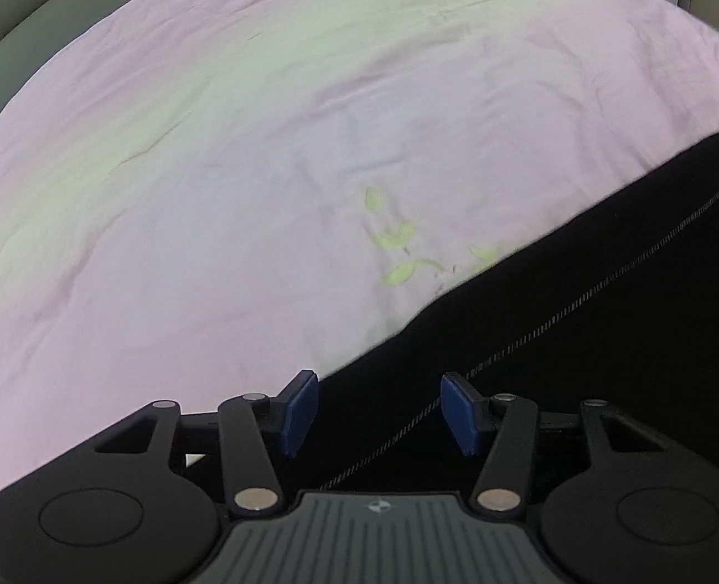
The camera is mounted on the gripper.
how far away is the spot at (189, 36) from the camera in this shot 0.493 metres
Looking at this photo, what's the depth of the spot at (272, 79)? 0.419 metres
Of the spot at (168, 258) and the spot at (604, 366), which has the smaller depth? The spot at (604, 366)
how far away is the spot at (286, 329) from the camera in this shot 0.282 metres
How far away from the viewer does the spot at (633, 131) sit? 0.282 metres
